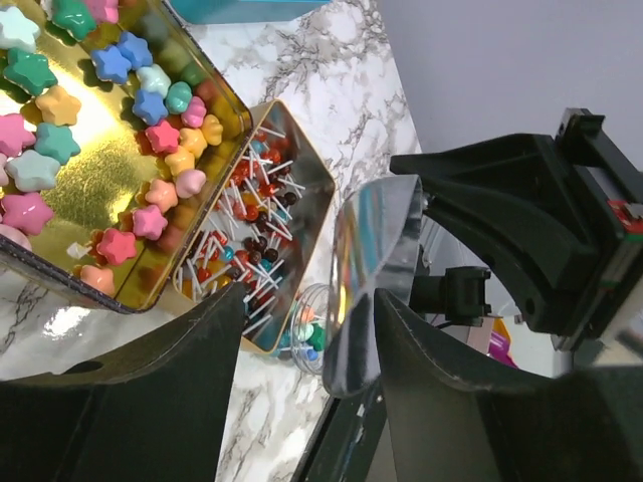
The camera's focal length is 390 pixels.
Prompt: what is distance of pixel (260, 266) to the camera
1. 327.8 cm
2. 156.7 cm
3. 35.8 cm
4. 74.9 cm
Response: 3.

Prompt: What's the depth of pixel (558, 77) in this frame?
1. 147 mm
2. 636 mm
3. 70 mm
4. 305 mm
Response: 2.

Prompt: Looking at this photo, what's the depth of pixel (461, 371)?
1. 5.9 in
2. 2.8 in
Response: 2.

